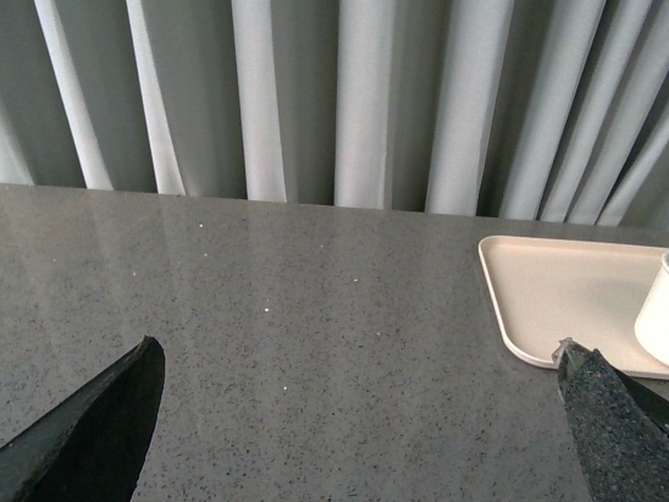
Camera distance of the spot at (38, 178)?
A. 73.9 cm
B. 109.4 cm
Answer:
A
Estimate depth: the spot at (153, 23).
A. 219.0 cm
B. 110.5 cm
C. 55.8 cm
Answer:
C
Check whether the distance from the camera to the spot at (78, 494) exceeds 4 cm.
A. Yes
B. No
Answer:
A
Could you check if the spot at (249, 397) is closer to the camera than 20 cm?
A. No
B. Yes
Answer:
A
whats closer to the camera the spot at (342, 1) or the spot at (370, 198)
A. the spot at (342, 1)
B. the spot at (370, 198)
Answer:
A
Estimate the camera's range to the spot at (341, 15).
A. 32.1 cm
B. 56.5 cm
Answer:
B
